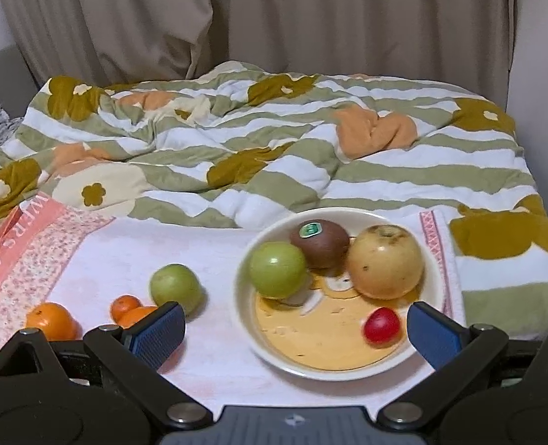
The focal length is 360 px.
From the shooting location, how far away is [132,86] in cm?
137.4

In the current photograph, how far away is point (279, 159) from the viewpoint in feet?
2.655

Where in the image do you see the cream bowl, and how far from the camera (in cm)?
(434, 283), 31.8 cm

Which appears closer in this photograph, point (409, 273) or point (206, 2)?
point (409, 273)

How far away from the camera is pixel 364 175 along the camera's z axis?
0.819 metres

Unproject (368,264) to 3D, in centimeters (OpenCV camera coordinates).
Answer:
(8.3, 3.7, 31.7)

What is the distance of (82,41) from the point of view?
1.342m

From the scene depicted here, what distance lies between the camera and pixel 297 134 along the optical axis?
3.048ft

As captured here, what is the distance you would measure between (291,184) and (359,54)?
838 mm

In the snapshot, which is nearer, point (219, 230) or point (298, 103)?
point (219, 230)

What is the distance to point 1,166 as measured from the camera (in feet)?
3.242

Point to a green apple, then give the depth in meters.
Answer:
(277, 270), 0.336 meters

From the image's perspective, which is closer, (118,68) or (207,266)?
(207,266)

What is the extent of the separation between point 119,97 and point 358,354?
4.017 feet

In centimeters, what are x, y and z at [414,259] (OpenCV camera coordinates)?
(12.6, 3.3, 31.4)

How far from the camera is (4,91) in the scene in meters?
1.293

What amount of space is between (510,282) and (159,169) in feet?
2.589

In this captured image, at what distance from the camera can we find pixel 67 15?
1.257 meters

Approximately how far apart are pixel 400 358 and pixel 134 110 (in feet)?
3.651
